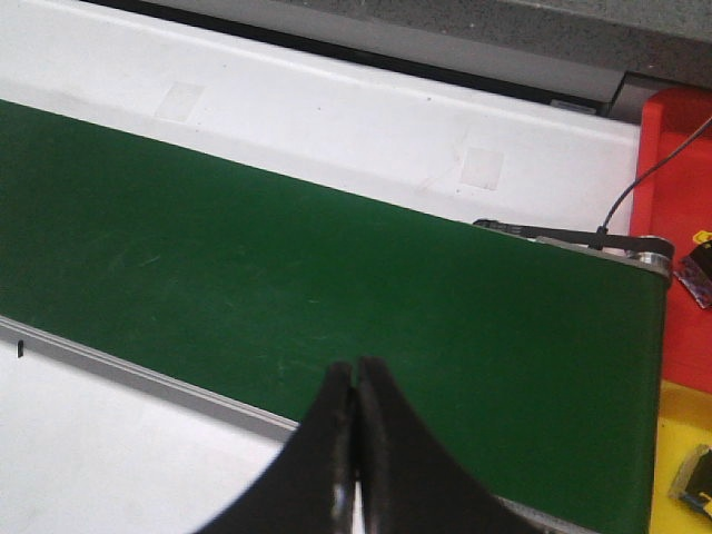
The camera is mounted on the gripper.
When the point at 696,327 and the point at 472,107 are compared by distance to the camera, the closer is the point at 696,327.
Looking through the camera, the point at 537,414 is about 0.275 metres away.
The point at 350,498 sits 0.070 metres from the camera.
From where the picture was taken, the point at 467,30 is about 0.444 metres away.
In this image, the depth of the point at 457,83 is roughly 0.505 metres.
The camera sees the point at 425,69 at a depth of 0.509 metres.
